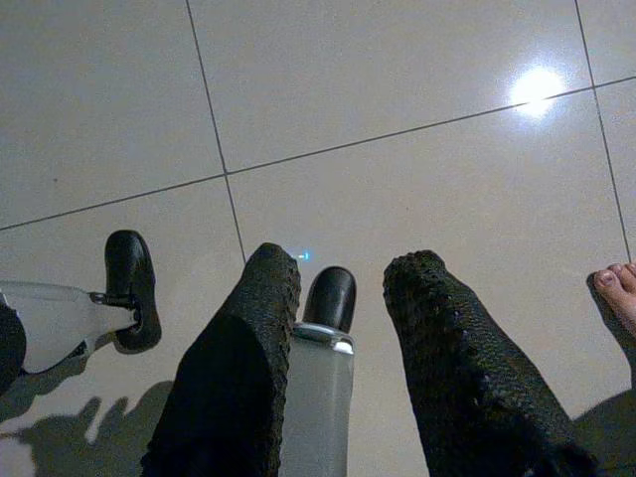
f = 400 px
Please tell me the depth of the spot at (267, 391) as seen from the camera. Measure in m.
around 0.062 m
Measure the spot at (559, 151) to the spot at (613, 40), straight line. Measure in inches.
around 7.3 in
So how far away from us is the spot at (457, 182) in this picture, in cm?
around 61.7 cm
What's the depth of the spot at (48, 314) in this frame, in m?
around 0.370 m
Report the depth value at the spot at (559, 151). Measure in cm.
around 61.5 cm
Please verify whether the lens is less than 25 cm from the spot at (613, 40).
no
